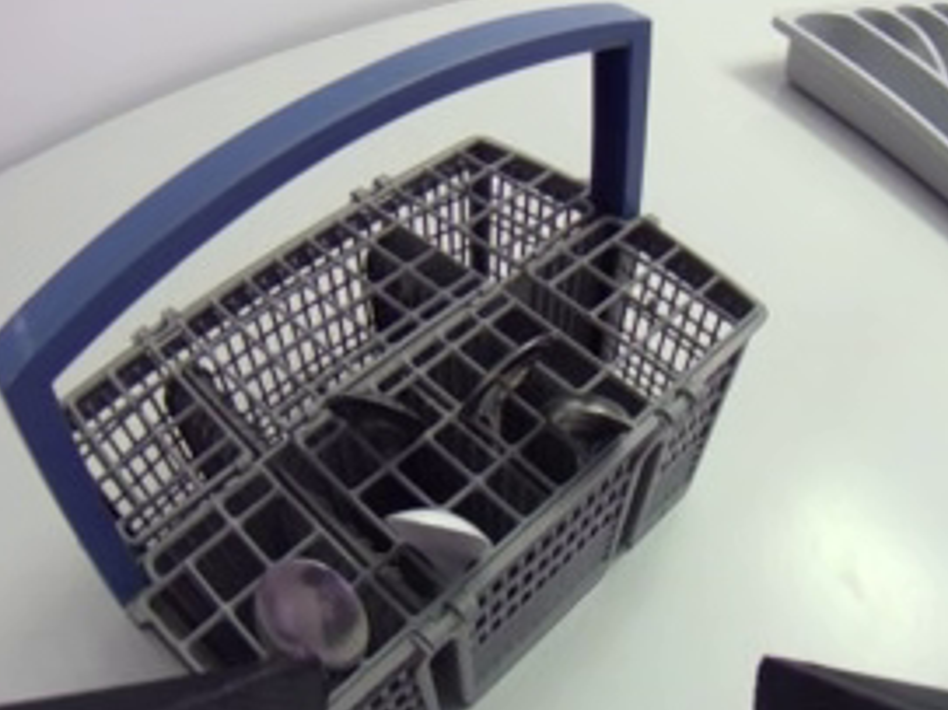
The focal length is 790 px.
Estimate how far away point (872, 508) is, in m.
0.37
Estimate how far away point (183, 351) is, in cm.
25.9
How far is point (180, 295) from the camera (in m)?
0.42
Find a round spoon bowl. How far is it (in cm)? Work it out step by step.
Location: (313, 617)
Endpoints: (257, 598), (366, 625)
Size in the image = √((366 - 257)² + (625 - 598)²) = 112 px
Physical size ≈ 2.7 cm
Distance from the camera = focal length × physical size / size in the image = 790 × 2.7 / 112 = 19.0 cm
